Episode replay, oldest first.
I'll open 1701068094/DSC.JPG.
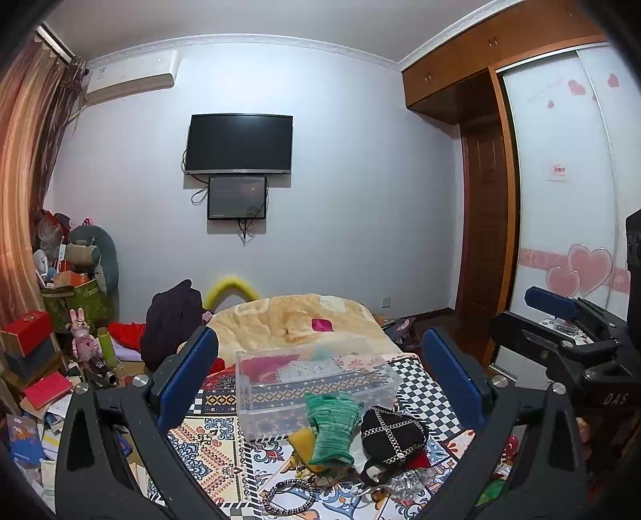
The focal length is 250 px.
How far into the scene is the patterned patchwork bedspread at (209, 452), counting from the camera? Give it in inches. 9.8 in
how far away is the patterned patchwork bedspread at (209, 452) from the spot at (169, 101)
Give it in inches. 79.8 in
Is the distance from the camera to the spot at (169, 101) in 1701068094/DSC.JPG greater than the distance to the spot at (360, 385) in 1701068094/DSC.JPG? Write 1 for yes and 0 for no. 1
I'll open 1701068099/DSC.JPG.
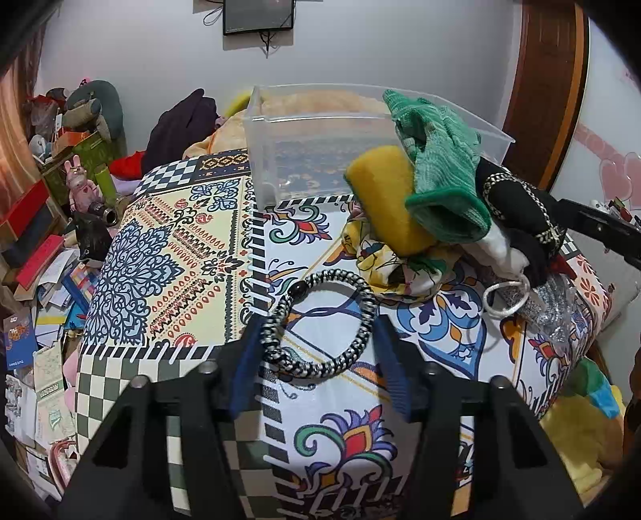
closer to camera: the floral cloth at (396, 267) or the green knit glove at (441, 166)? the green knit glove
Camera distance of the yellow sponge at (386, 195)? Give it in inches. 4.8 in
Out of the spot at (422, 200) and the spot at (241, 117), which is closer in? the spot at (422, 200)
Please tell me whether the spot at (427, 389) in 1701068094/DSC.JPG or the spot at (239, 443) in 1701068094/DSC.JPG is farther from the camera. the spot at (427, 389) in 1701068094/DSC.JPG
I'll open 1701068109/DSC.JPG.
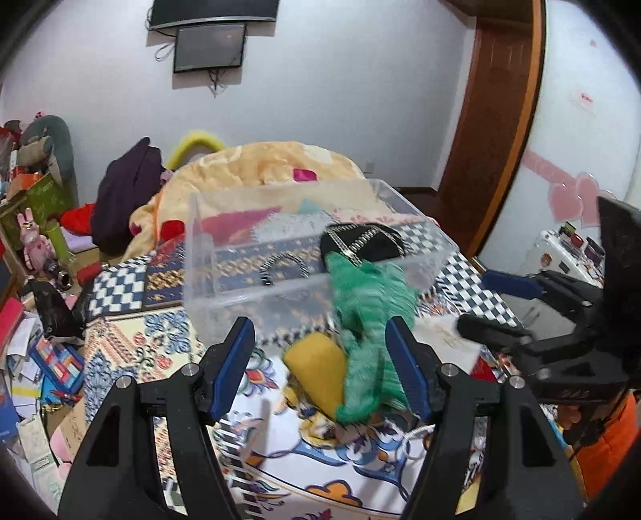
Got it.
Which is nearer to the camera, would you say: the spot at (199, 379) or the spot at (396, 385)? the spot at (199, 379)
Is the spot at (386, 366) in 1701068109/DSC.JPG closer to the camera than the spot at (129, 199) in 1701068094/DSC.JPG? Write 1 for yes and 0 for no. 1
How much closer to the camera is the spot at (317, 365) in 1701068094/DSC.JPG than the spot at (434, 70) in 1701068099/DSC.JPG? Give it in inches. 31.1 in
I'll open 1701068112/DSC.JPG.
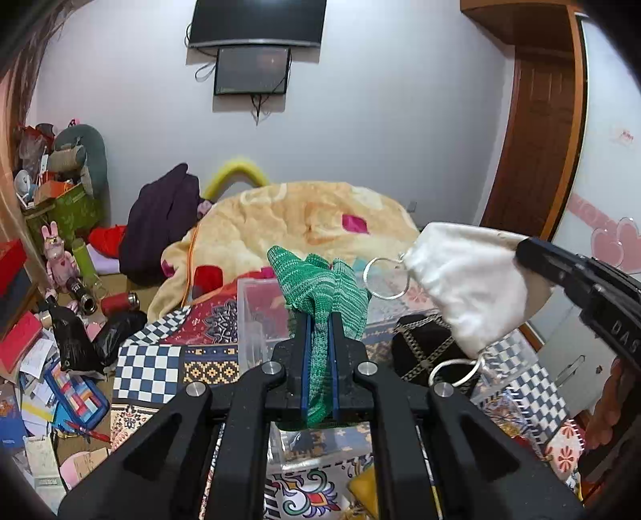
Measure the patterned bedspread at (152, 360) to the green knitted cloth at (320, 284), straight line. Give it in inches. 8.5 in
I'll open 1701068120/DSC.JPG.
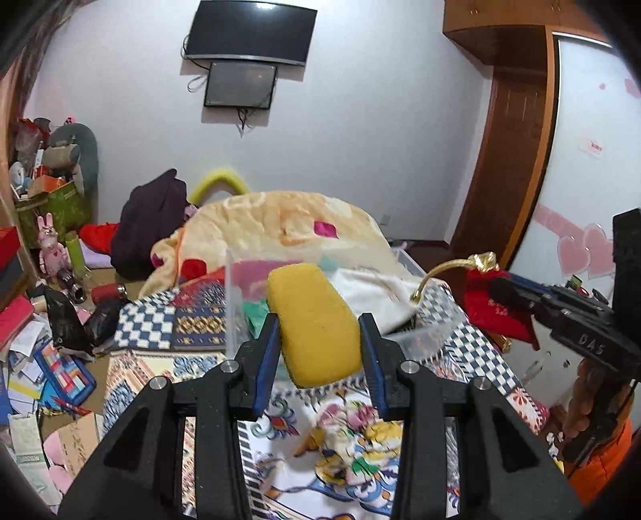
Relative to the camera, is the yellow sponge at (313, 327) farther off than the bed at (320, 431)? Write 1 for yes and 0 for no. 0
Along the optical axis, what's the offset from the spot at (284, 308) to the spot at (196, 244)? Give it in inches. 20.9 in
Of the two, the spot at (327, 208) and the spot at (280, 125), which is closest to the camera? the spot at (327, 208)
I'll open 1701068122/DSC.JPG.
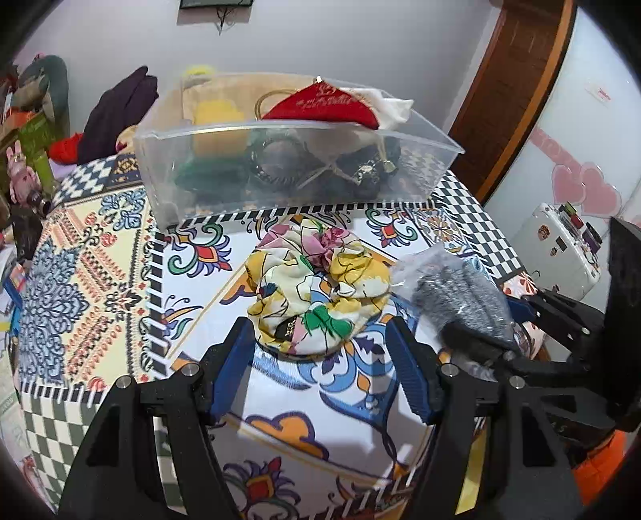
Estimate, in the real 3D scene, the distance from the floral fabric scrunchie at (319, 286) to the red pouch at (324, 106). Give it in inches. 4.7 in
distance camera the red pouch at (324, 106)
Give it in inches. 5.5 in
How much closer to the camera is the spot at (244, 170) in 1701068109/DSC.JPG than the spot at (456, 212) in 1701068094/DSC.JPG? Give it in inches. 59.9 in
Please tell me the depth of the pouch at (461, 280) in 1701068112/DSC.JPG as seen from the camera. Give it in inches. 5.3 in
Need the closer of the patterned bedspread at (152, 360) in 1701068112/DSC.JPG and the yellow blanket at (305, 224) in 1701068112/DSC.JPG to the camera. the patterned bedspread
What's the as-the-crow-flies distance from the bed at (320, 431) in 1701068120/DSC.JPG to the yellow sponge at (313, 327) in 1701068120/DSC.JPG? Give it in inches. 5.5 in
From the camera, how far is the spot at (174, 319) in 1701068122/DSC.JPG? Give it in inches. 4.7 in
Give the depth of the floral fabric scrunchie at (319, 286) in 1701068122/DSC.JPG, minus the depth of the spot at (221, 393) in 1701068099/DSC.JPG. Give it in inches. 3.3 in
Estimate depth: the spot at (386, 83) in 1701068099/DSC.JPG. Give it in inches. 52.2 in
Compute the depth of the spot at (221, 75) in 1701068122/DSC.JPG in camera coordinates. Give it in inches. 7.5 in
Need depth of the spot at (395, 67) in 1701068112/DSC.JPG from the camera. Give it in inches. 46.1 in
